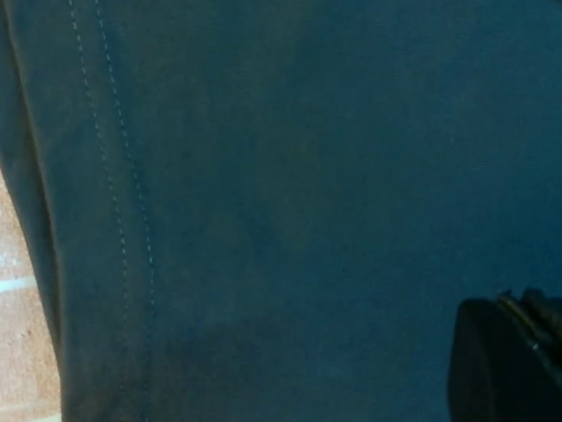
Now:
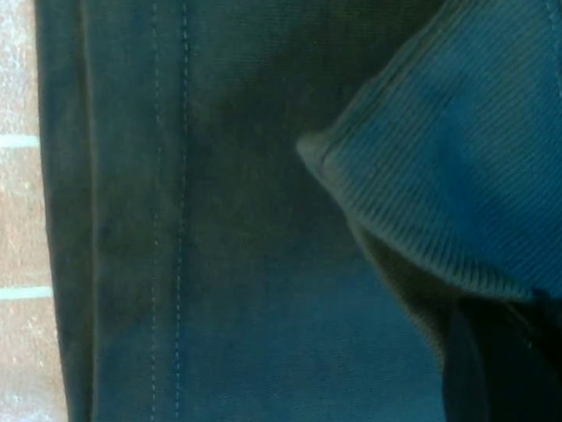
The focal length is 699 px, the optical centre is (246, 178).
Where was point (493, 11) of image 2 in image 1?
out of view
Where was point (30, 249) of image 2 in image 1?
out of view
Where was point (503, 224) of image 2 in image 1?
out of view
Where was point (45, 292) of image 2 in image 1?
out of view
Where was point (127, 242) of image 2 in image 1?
[58, 44]
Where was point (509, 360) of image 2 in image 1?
on the gripper
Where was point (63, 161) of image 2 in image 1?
out of view
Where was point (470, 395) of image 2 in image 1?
on the gripper
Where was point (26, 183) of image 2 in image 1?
out of view
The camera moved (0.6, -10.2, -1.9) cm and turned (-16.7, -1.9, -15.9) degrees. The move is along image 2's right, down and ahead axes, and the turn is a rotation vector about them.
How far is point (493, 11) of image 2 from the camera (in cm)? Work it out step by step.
Match in image 1: out of view, so can't triangulate
Depth by eye ≈ 12.0 cm
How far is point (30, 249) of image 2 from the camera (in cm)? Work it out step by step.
Match in image 1: out of view, so can't triangulate
Depth by eye ≈ 16.5 cm
